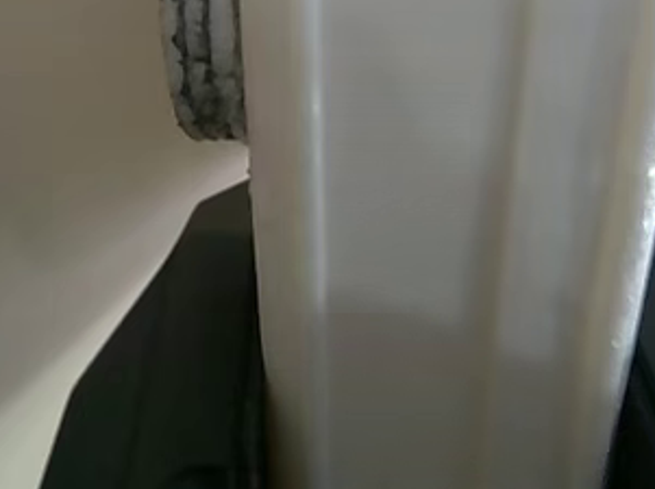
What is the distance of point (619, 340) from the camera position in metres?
0.058

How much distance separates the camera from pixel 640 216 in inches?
2.20

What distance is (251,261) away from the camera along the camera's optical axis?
71mm

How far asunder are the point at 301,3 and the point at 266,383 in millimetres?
27

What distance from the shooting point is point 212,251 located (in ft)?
0.239

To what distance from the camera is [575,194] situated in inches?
2.17

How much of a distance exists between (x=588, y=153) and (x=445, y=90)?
0.010m

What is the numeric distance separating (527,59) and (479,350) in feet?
0.064

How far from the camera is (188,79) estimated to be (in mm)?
64

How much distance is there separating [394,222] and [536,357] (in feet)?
0.043

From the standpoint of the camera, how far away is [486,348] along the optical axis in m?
0.058

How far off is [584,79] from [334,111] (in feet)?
0.052

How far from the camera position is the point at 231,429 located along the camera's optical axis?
0.186 ft

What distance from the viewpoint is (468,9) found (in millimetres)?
53

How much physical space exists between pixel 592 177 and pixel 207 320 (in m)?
0.030

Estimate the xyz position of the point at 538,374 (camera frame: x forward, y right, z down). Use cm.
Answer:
(5.8, 1.4, 0.9)

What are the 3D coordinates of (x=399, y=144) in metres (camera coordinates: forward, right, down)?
(0.054, 0.005, -0.006)

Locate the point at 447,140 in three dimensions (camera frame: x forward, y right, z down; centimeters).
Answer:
(5.4, 0.8, -0.7)
